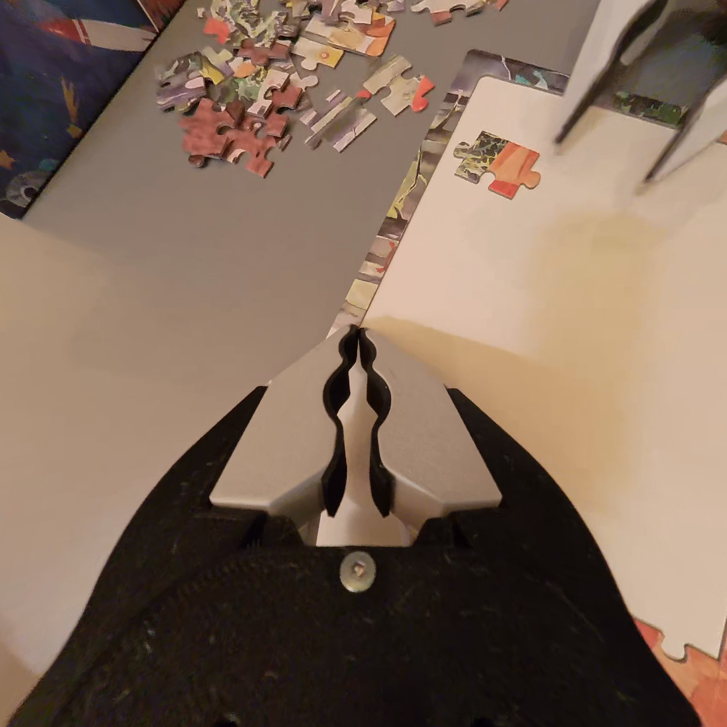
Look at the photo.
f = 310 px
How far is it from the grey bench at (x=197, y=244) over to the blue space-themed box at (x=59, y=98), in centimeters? 11.4 cm
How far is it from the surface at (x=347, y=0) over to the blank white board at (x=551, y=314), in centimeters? 23.2 cm
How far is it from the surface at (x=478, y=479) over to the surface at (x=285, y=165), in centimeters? 19.1 cm
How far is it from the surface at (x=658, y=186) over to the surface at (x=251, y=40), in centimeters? 24.9 cm
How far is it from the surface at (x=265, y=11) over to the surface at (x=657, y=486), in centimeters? 35.1 cm
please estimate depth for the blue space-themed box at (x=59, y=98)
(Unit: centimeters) 17.1 cm
